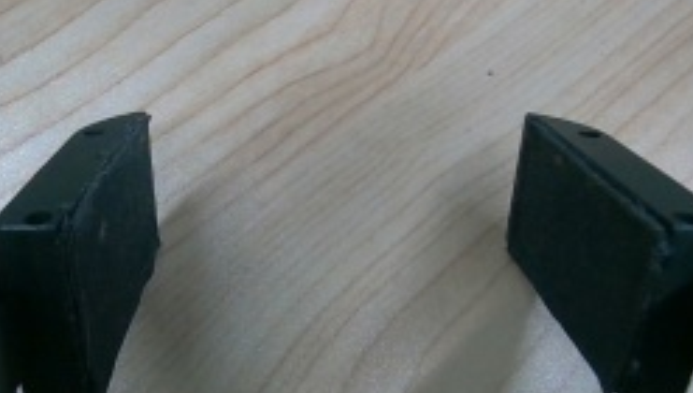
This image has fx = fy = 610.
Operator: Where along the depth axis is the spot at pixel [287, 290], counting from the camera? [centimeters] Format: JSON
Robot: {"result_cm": 10.2}
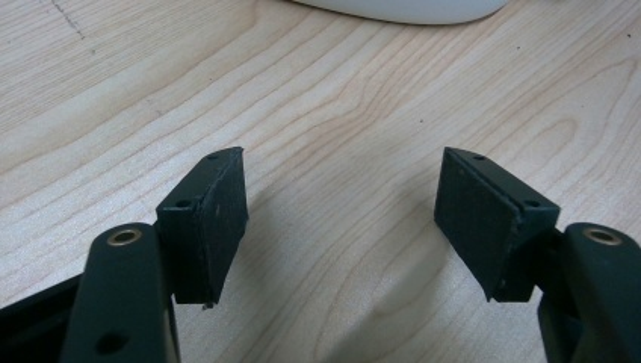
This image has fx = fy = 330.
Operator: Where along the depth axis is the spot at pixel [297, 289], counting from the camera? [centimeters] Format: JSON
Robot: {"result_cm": 9.6}
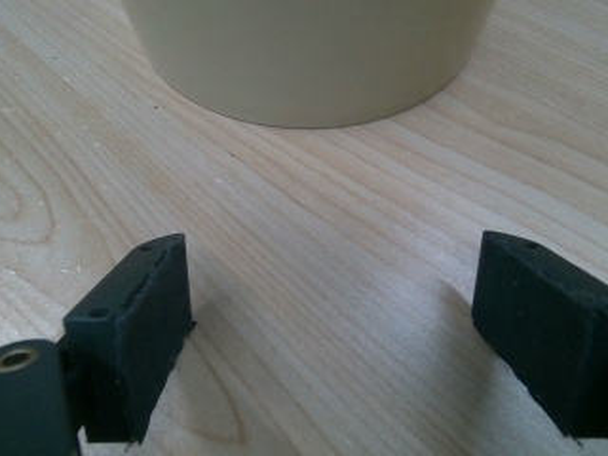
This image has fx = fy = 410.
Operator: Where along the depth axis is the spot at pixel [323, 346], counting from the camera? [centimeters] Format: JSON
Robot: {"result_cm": 10.1}
